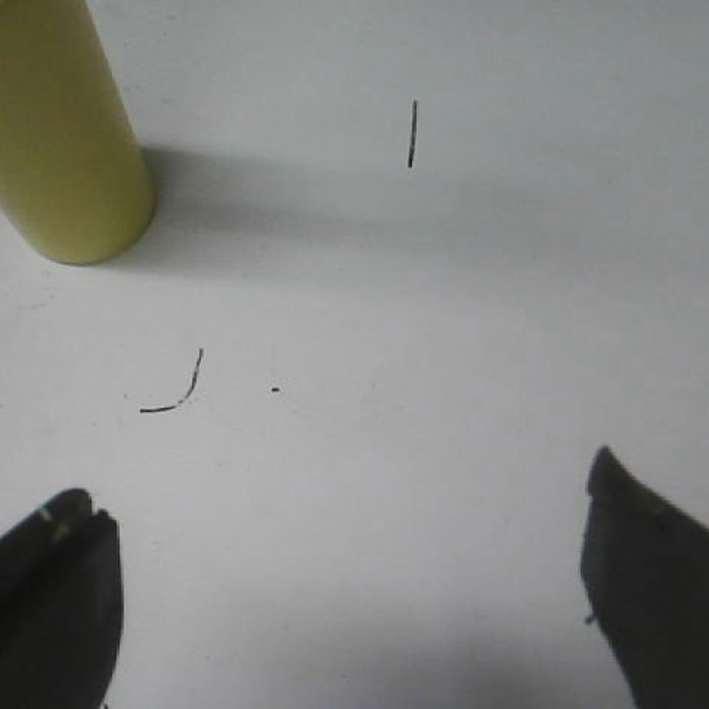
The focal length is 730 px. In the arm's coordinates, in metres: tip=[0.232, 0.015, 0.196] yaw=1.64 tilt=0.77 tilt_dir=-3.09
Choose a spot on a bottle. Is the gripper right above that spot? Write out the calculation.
Bottle: pixel (34, 124)
Where the gripper would land: (341, 605)
Error right in the picture ≈ -0.098 m
Error up in the picture ≈ 0.142 m
Picture right, in the arm's axes = (cos(yaw), sin(yaw)) = (cos(1.64), sin(1.64)) = (-0.069, 0.998)
Picture up, in the arm's axes = (-sin(yaw), cos(yaw)) = (-0.998, -0.069)
Move = error right × picture right + error up × picture up = -0.098 × (-0.069, 0.998) + 0.142 × (-0.998, -0.069) = (-0.135, -0.108) m
Goal = tip + move = (0.232, 0.015) + (-0.135, -0.108) = (0.097, -0.093) m
Distance to move = √((-0.135)² + (-0.108)²) = 0.173 m
Lined up (within 0.02 m)? 0.173 ≥ 0.02, so no
